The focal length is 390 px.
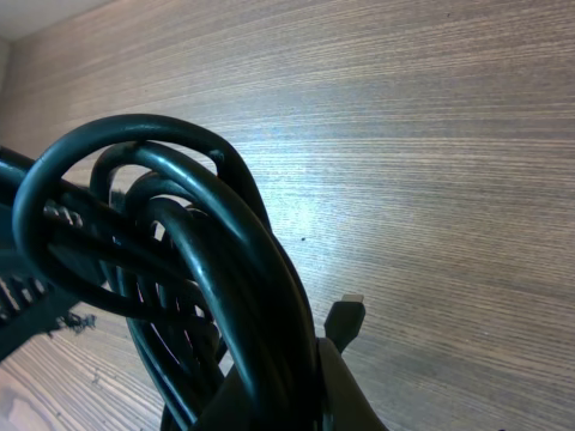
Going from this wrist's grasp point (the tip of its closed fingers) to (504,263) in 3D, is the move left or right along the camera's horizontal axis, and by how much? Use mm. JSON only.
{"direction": "right", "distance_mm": 140}

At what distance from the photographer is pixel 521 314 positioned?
0.24 m

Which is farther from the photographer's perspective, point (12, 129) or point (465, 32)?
point (12, 129)

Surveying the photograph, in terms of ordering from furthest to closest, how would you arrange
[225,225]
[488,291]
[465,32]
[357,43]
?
1. [357,43]
2. [465,32]
3. [488,291]
4. [225,225]

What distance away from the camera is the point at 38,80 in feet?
2.31

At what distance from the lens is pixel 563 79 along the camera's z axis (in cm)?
24.6

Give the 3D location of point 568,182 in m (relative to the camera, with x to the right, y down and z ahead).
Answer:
(0.174, -0.020, 0.236)

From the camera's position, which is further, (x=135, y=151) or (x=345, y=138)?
(x=345, y=138)

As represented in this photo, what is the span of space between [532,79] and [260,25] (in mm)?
269

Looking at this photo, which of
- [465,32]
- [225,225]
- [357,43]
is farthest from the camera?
[357,43]

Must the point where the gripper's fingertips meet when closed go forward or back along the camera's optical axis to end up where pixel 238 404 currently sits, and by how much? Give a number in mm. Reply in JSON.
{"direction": "back", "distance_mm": 32}

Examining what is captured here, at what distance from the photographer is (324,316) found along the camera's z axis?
31.4cm

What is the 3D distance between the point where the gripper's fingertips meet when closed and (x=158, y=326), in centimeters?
5.3

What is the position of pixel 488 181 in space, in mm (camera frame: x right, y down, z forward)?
(137, -23, 262)

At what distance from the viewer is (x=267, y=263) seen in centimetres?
7.8

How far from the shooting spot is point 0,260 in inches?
4.83

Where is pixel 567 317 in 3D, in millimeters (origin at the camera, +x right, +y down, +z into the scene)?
(166, 61, 226)

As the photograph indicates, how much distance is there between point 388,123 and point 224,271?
0.27 m

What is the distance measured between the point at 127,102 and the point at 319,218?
34.9 cm

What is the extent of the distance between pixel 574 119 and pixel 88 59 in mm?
645

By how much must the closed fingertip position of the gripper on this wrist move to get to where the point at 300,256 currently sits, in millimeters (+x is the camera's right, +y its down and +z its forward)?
(10, 1, 241)

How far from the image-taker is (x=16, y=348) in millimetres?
136

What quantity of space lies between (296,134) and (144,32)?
0.32 meters

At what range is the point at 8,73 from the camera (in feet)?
2.59

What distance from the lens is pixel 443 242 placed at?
0.27 m

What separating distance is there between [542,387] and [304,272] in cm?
18.1

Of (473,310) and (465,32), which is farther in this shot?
(465,32)
